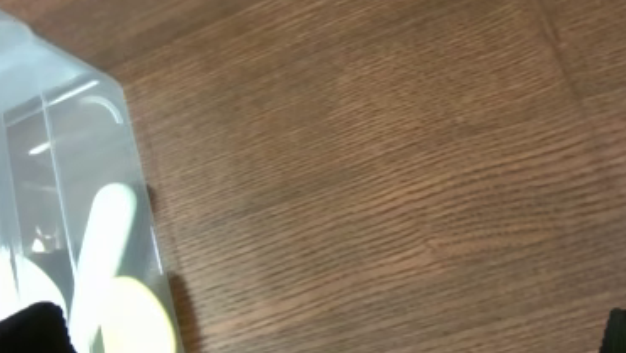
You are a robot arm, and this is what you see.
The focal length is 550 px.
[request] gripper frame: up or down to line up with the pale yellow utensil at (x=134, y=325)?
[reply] It's down in the gripper's frame.
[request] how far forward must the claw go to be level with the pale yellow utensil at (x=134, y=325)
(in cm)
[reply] 10.7 cm from the fingertips.
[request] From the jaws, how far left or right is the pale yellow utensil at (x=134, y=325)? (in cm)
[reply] About 8.7 cm left.
